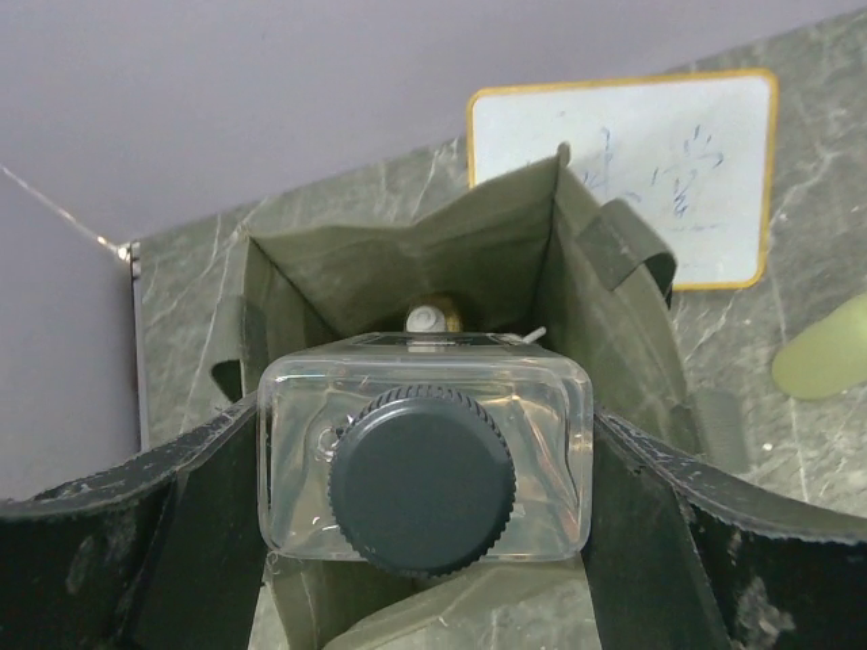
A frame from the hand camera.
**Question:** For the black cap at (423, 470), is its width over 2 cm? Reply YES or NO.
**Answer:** YES.

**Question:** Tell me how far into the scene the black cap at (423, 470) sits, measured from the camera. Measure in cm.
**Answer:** 9.4 cm.

